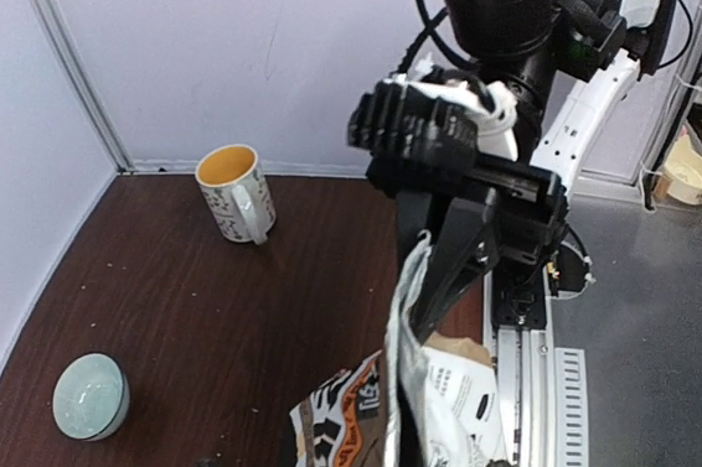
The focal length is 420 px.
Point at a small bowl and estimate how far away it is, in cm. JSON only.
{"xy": [92, 389], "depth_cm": 44.7}
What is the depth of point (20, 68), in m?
0.500
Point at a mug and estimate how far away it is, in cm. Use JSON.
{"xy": [237, 203], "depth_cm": 50.8}
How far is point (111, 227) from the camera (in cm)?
66.4
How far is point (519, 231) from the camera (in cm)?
21.3
